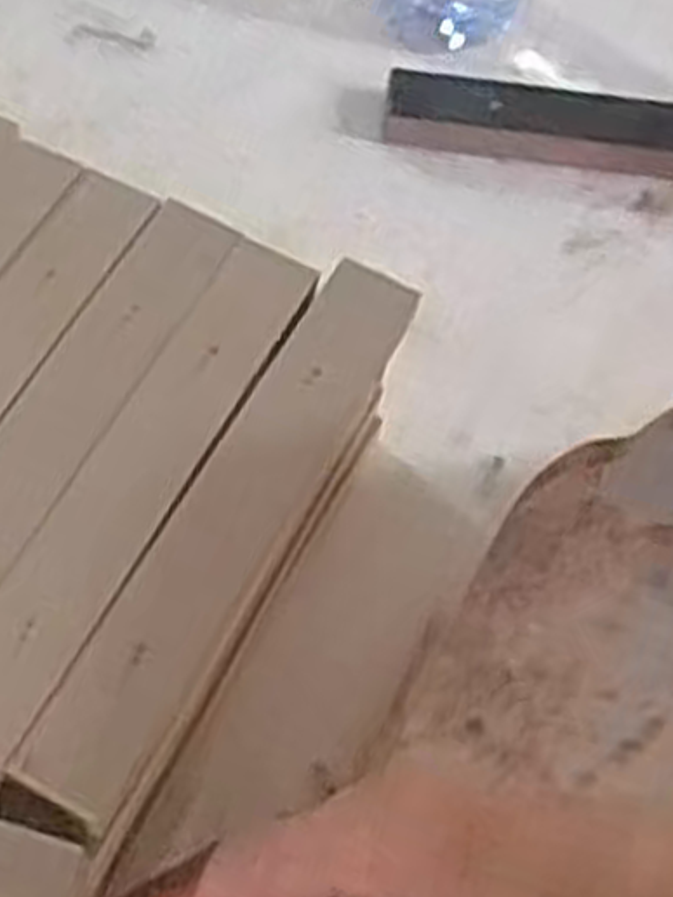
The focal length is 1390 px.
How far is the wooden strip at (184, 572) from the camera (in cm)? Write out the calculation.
Edge pixels: (389, 278), (53, 833)
Real span ≈ 17.1 cm
Span in the image = √((389 − 53)² + (833 − 278)²) = 649 px
Depth = focal length × real span ÷ span in the image = 1390 × 17.1 ÷ 649 = 36.6 cm
